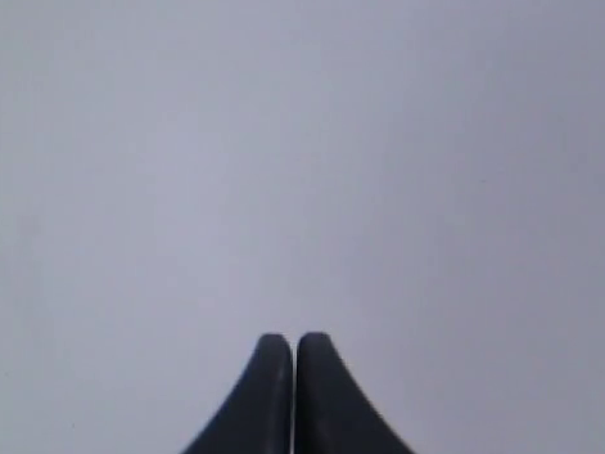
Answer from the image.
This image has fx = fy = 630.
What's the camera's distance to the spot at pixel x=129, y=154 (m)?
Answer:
0.334 metres from the camera.
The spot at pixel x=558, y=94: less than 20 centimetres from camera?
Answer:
No.
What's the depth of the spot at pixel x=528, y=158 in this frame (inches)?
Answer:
It's 12.1 inches away.
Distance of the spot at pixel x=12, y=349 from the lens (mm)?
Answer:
Estimated at 338 millimetres.
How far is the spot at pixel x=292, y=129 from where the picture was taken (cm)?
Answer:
It's 32.3 centimetres away.
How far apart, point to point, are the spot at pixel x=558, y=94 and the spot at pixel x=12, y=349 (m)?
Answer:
roughly 0.306 metres
